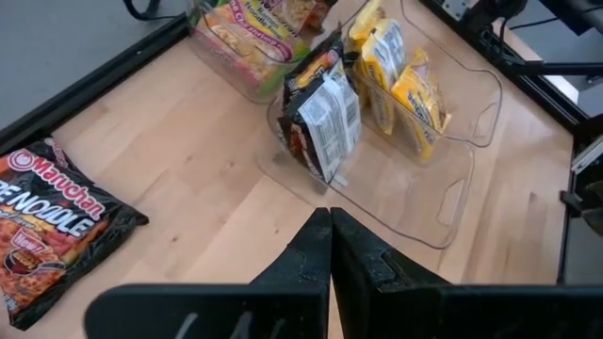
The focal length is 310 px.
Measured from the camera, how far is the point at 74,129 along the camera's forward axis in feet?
1.091

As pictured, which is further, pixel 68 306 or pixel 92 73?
pixel 92 73

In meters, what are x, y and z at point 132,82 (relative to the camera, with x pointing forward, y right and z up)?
(0.374, -0.212, 0.111)

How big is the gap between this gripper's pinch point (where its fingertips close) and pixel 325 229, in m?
0.025

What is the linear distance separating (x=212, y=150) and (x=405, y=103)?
27.5 centimetres

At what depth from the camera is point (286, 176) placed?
0.406m

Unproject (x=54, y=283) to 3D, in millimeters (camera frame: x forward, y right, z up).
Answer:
(259, -214, -96)

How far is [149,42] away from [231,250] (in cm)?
28.0

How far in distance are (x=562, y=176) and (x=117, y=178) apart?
0.816 metres

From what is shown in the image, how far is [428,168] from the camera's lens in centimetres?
50.6

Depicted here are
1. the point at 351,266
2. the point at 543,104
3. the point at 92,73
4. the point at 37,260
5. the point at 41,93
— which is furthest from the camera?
the point at 41,93

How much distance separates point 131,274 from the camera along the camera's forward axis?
12.01 inches

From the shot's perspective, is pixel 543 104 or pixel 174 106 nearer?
pixel 174 106

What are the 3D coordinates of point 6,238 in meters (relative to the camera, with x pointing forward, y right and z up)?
(0.249, -0.245, -0.055)

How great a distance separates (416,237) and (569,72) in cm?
51.8

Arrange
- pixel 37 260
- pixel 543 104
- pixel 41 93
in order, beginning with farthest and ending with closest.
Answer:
1. pixel 41 93
2. pixel 543 104
3. pixel 37 260

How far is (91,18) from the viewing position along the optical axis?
1.268 m

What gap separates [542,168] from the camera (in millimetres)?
625

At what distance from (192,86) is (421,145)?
1.152 ft

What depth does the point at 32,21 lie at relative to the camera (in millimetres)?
1179

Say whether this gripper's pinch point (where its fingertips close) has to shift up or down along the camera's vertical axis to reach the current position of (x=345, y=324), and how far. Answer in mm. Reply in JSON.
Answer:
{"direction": "down", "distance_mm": 24}

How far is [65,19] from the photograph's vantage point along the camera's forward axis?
122.8 centimetres

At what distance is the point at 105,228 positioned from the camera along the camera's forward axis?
0.939 feet

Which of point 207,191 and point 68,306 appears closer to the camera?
point 68,306

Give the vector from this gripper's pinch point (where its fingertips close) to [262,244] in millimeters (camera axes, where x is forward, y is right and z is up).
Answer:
(255, -60, -67)

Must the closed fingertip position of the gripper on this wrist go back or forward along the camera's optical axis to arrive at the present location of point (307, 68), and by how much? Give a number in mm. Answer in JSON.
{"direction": "forward", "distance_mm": 205}

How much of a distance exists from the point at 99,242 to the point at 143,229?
0.045m
